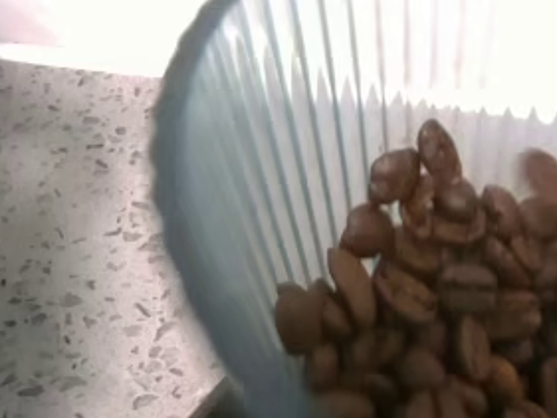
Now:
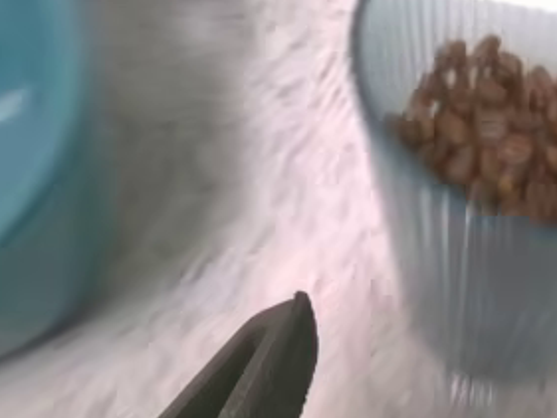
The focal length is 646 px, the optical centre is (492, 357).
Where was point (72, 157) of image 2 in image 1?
out of view
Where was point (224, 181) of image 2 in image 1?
[58, 377]
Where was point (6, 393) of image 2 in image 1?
out of view
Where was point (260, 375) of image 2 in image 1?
on the gripper
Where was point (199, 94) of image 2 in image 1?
[24, 253]
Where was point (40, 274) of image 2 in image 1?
out of view
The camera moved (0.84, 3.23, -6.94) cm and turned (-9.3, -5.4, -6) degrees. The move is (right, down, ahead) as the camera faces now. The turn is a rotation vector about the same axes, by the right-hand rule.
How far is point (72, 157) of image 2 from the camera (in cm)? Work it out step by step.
Same point in image 1: out of view, so can't triangulate
Depth ≈ 13.9 cm
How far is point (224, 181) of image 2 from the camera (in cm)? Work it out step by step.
Same point in image 1: (58, 377)
Lens distortion: too large to triangulate
Depth ≈ 22.7 cm
